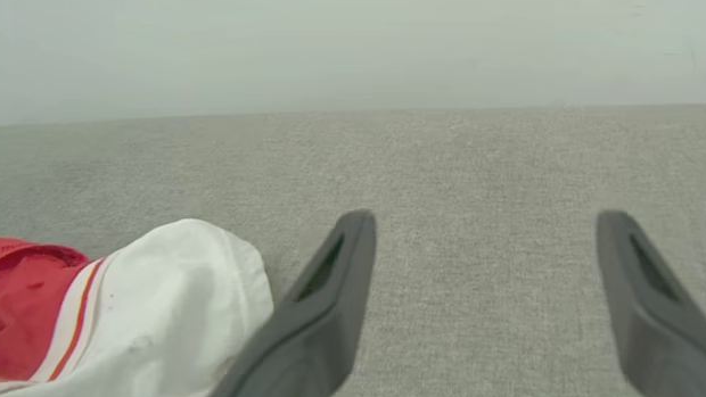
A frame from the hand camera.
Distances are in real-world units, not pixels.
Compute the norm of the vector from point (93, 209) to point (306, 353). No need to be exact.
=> 38 cm
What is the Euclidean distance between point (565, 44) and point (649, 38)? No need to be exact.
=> 9 cm
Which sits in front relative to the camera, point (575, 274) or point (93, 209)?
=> point (575, 274)
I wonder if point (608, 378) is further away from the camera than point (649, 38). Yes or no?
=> no
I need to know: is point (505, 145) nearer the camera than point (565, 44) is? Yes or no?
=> yes
